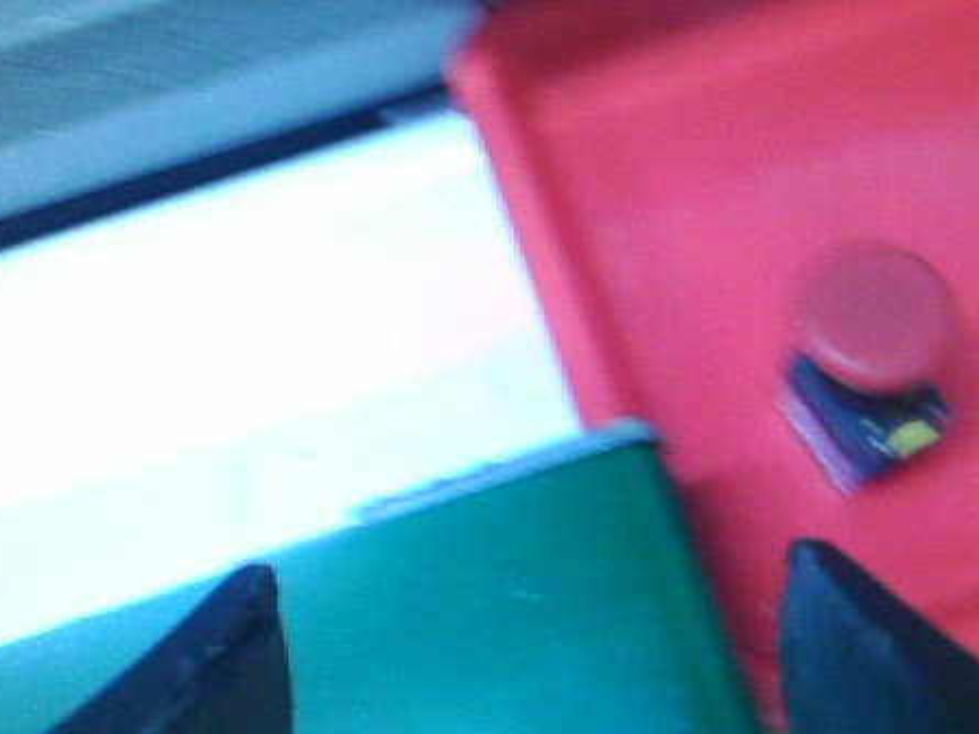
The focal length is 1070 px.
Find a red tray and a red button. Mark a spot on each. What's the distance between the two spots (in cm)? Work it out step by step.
Red tray: at (956, 60), depth ≈ 38.5 cm
Red button: at (873, 311), depth ≈ 26.6 cm
Offset in the image plane ≈ 11.5 cm
Depth offset = 38.5 - 26.6 = 11.9 cm
Distance = sqrt(offset in the image plane^2 + depth offset^2) = sqrt(11.5^2 + 11.9^2) = 16.5 cm
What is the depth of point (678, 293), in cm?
36.4
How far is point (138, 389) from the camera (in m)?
0.379
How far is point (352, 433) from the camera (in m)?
0.359
